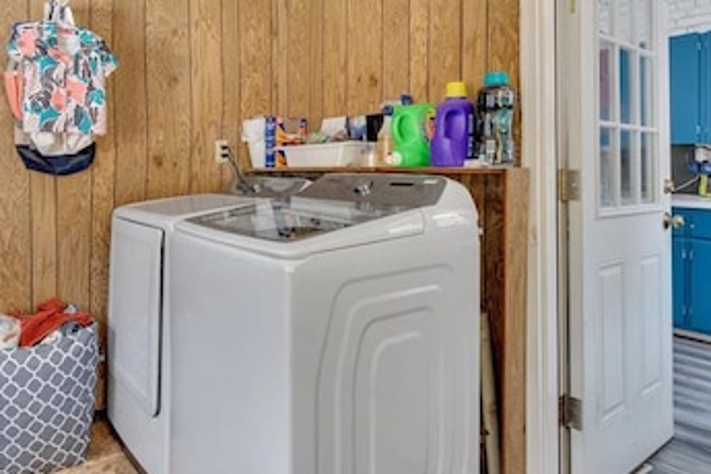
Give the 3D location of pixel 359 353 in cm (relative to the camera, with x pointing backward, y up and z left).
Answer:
(-149, -28, 0)

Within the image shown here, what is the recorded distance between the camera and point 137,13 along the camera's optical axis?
267 centimetres

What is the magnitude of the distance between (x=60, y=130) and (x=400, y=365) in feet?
5.73

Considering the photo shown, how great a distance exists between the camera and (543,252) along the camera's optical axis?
1.97 meters

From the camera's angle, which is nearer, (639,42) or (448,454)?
(448,454)

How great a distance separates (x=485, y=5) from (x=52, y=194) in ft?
6.69

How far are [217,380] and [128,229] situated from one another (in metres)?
0.97

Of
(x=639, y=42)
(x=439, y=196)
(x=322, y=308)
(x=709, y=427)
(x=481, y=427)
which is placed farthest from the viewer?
(x=709, y=427)

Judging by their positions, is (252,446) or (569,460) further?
(569,460)

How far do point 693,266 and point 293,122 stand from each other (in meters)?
2.99

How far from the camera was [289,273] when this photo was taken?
4.32 ft

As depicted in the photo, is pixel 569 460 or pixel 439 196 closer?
pixel 439 196

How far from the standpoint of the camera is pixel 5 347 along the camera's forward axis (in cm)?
213

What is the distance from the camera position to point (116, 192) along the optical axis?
8.91 ft

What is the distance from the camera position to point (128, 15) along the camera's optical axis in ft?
8.68

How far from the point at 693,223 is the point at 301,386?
377 centimetres

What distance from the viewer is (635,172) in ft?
7.90

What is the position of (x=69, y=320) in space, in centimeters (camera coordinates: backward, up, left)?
(-234, -35, 120)

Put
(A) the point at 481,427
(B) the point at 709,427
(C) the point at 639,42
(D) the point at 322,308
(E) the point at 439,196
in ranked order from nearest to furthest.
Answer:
(D) the point at 322,308
(E) the point at 439,196
(A) the point at 481,427
(C) the point at 639,42
(B) the point at 709,427

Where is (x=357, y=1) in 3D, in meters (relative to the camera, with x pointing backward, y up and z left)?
(-2.57, 1.08, 0.00)

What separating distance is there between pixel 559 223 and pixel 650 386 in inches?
38.2

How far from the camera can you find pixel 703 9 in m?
4.46

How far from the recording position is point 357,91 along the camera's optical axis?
2631mm
